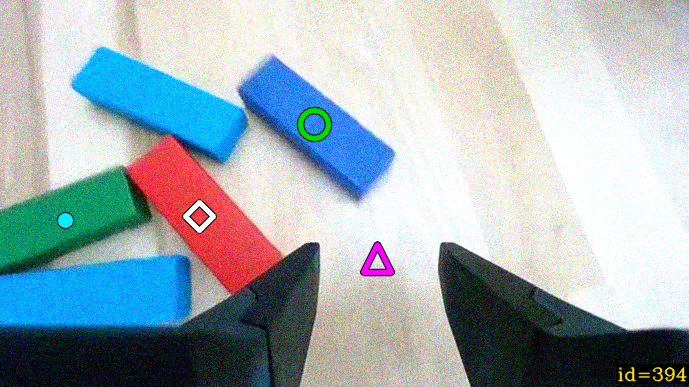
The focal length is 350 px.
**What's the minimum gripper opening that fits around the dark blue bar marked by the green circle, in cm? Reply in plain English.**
About 2.7 cm.

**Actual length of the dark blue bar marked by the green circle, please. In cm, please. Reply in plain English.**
7.6 cm end to end.

